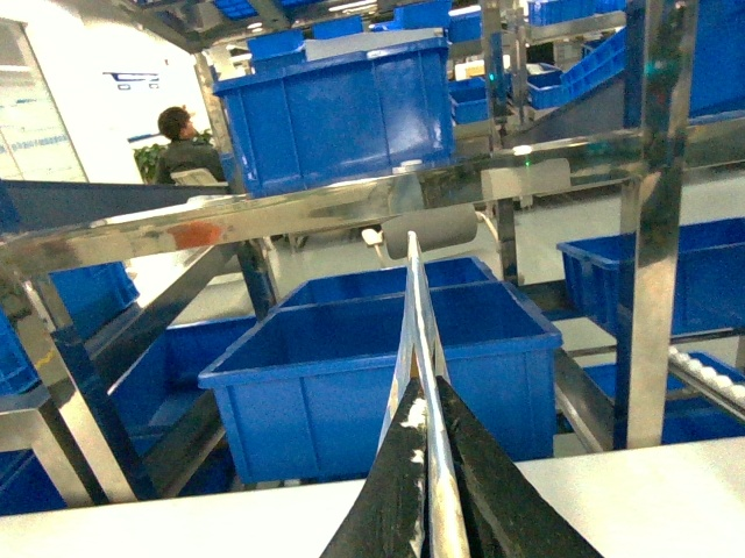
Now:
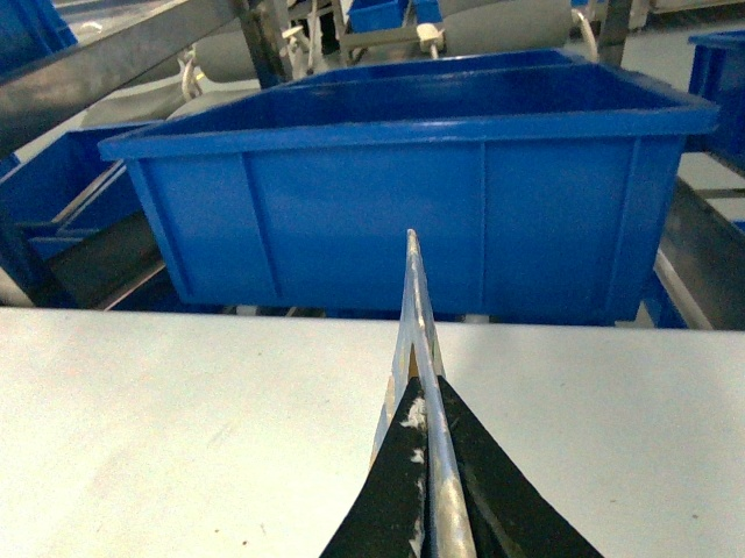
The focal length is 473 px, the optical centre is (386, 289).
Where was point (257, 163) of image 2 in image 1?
[306, 381]
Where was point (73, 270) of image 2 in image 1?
[149, 467]
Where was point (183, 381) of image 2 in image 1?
[275, 534]
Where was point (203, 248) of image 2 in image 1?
[263, 439]
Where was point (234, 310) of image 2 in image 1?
[282, 484]
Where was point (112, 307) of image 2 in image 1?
[176, 493]
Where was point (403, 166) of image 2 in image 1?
hidden
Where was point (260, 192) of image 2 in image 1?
[307, 398]
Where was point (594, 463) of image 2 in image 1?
hidden
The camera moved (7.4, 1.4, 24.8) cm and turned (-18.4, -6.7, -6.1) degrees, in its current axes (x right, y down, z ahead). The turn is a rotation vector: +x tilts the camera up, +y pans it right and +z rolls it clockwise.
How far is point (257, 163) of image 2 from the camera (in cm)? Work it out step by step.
Match in image 1: (306, 381)
Lens distortion: small
Corrected for the turn = (306, 381) rotated by (18.4, 6.7, 6.1) degrees = (362, 222)
Disparity in x = 362 - 257 = 105 px
Pixels from centre = 362 - 386 = -24 px
Depth = (focal length × move right - pixels from centre × move ahead) / disparity = (473 × 7.4 - (-24) × 24.8) / 105 = (3500.2 - (-595.2)) / 105 = 4095.4 / 105 = 39.0 cm
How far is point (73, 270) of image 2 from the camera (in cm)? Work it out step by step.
Match in image 1: (149, 467)
Lens distortion: small
Corrected for the turn = (149, 467) rotated by (18.4, 6.7, 6.1) degrees = (218, 283)
Disparity in x = 218 - 73 = 145 px
Pixels from centre = 218 - 386 = -168 px
Depth = (focal length × move right - pixels from centre × move ahead) / disparity = (473 × 7.4 - (-168) × 24.8) / 145 = (3500.2 - (-4166.4)) / 145 = 7666.6 / 145 = 52.9 cm
